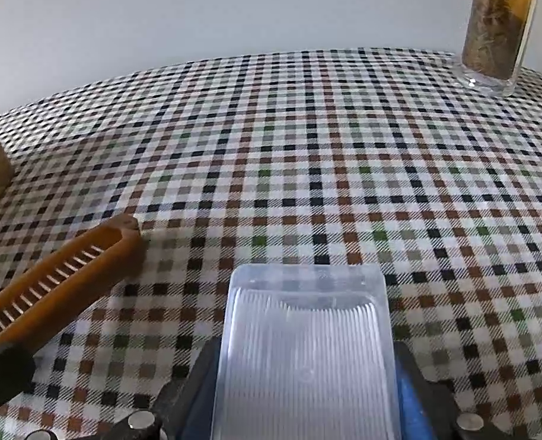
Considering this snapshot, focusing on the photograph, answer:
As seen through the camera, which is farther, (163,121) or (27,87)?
(27,87)

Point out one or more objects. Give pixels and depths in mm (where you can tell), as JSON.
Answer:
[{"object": "comb", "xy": [53, 283], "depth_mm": 116}, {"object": "checked tablecloth", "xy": [477, 234], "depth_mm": 151}, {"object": "clear ribbed plastic box", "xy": [305, 388]}]

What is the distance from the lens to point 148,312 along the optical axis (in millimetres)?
134

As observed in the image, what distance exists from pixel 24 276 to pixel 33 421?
0.056 m

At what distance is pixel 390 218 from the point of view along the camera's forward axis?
161mm

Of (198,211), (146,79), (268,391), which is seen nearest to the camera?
(268,391)

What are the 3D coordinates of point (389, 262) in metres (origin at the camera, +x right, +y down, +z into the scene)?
(0.049, 0.017, 0.144)

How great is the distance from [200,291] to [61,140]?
0.631 feet

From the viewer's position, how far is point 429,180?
0.180 m

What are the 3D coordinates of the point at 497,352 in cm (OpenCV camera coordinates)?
(8.4, 4.8, 10.9)

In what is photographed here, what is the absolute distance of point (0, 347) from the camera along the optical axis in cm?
8.5

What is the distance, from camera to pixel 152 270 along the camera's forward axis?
0.149m

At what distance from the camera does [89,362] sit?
0.393ft

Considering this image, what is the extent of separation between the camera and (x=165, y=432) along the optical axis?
68 mm

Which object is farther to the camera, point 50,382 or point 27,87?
point 27,87

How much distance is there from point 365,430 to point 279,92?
0.233 metres

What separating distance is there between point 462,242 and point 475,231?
12 mm

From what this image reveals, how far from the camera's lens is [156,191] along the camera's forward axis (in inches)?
7.26
